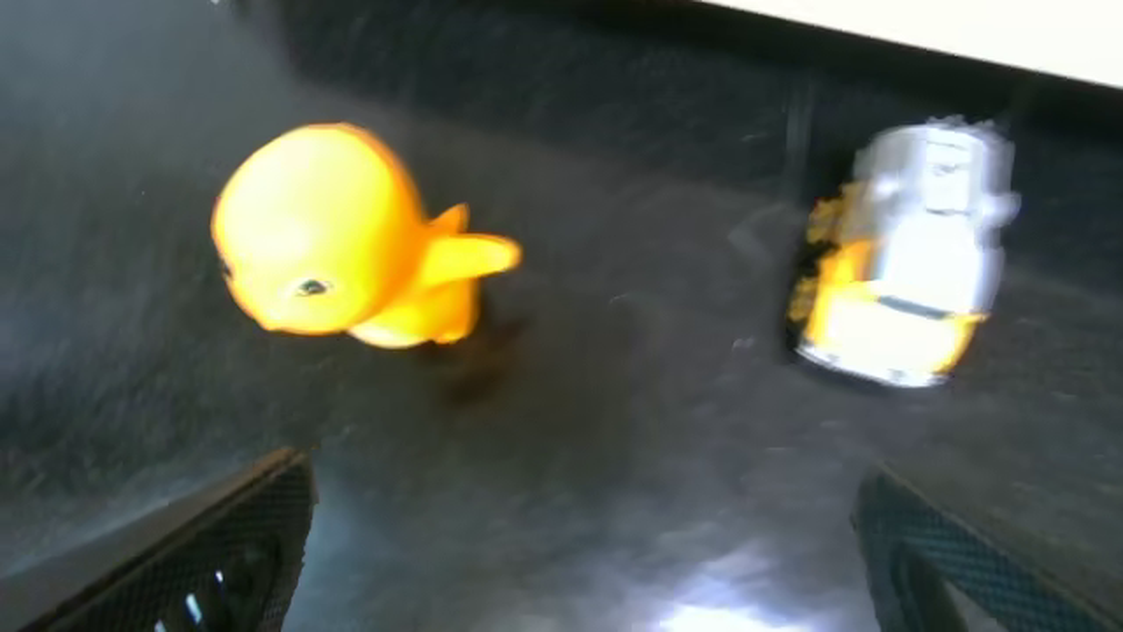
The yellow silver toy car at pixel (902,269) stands 69 mm high.
